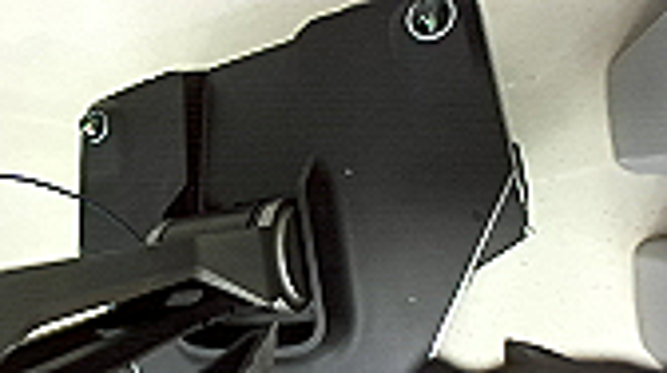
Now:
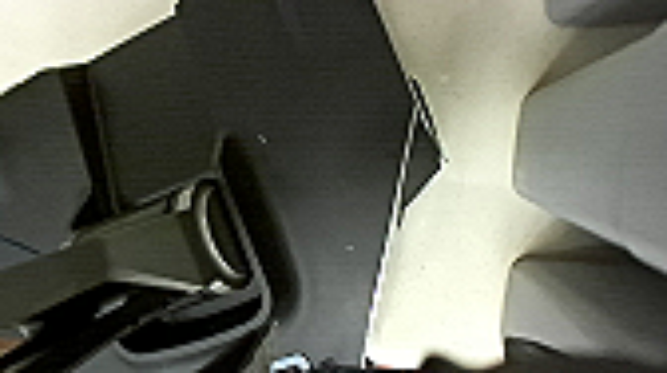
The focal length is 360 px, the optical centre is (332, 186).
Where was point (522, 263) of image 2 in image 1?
[647, 247]
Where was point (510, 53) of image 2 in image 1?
[588, 26]
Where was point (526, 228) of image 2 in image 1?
[644, 206]
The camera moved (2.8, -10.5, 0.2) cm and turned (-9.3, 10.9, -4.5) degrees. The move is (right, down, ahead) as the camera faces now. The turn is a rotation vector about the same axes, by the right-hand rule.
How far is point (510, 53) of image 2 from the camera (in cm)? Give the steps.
Match in image 1: (588, 26)
Lens distortion: small
Corrected for the turn = (588, 26) rotated by (9.3, -10.9, 4.5) degrees = (525, -8)
Shift in y = -8 - 53 = -61 px
Pixels from centre = -8 - 186 = -194 px
Depth = (focal length * move down - pixels from centre * move ahead) / shift = (360 * (-10.5) - (-194) * 0.2) / (-61) = (-3780 - (-38.8)) / (-61) = -3741.2 / (-61) = 61.3 cm
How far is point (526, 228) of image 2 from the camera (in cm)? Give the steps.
Match in image 1: (644, 206)
Lens distortion: small
Corrected for the turn = (644, 206) rotated by (9.3, -10.9, 4.5) degrees = (540, 167)
Shift in y = 167 - 228 = -61 px
Pixels from centre = 167 - 186 = -19 px
Depth = (focal length * move down - pixels from centre * move ahead) / shift = (360 * (-10.5) - (-19) * 0.2) / (-61) = (-3780 - (-3.8)) / (-61) = -3776.2 / (-61) = 61.9 cm
